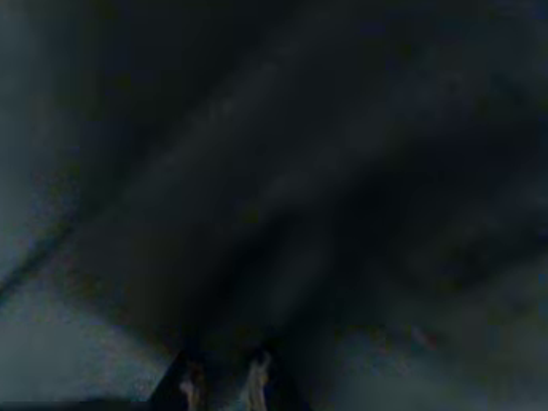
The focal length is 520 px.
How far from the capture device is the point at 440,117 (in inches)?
3.10

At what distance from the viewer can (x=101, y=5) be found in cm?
7.8

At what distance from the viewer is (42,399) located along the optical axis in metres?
0.11

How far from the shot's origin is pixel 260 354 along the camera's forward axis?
0.09 m

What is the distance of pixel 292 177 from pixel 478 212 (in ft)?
0.10

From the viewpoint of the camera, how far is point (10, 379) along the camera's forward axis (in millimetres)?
110

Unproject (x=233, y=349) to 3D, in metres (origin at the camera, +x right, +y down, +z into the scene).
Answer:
(-0.008, 0.027, 0.097)

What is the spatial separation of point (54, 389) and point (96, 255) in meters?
0.04

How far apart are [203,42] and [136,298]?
0.160 feet

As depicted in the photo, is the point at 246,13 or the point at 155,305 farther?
the point at 155,305

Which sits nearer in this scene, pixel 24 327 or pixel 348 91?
pixel 348 91

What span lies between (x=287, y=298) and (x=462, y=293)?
29mm

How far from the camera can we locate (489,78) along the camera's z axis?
7.6 centimetres

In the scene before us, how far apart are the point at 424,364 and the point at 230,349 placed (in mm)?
35

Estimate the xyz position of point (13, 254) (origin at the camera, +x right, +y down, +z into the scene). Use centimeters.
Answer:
(-5.1, 1.0, 9.7)

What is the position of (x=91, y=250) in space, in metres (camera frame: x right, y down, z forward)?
(-0.034, 0.008, 0.094)

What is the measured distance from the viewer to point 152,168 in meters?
0.09

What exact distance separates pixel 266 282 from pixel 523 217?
4.2 centimetres

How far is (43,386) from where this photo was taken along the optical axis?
0.358 ft

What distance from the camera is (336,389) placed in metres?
0.10
